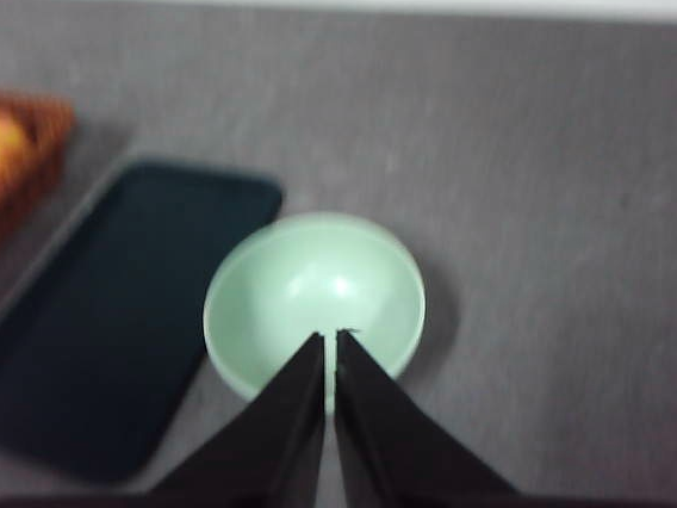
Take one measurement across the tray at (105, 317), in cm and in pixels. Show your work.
Real size ≈ 25.8 cm
Edge pixels: (28, 458), (181, 164)
Size in pixels = sqrt((181 - 28)^2 + (458 - 164)^2) = 331 px
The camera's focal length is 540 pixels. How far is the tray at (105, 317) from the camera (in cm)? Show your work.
Distance = focal length * real size / size in pixels = 540 * 25.8 / 331 = 42.1 cm
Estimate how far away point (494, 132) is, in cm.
48.6
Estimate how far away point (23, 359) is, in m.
0.38
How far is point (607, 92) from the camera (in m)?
0.51
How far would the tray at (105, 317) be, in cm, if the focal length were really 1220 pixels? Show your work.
Distance = focal length * real size / size in pixels = 1220 * 25.8 / 331 = 95.1 cm
